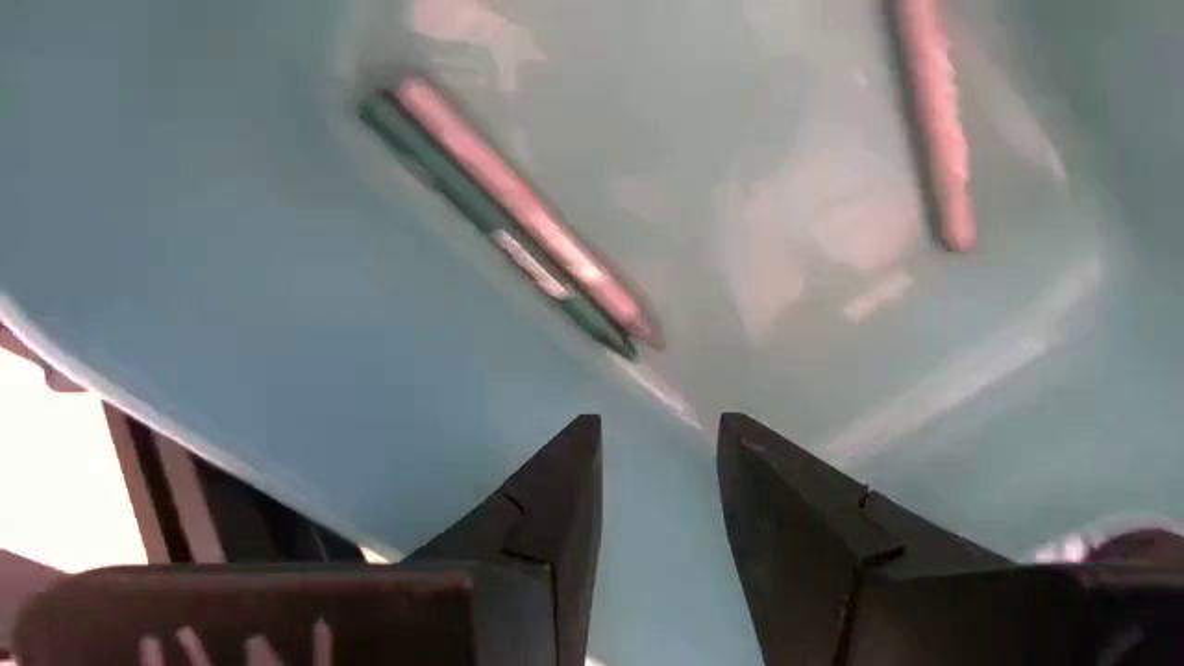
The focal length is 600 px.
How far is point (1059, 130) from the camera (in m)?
0.14
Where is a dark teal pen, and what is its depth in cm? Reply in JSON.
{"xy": [380, 111], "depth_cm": 13.1}
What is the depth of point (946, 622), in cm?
4.1
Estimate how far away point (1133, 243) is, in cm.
14.9
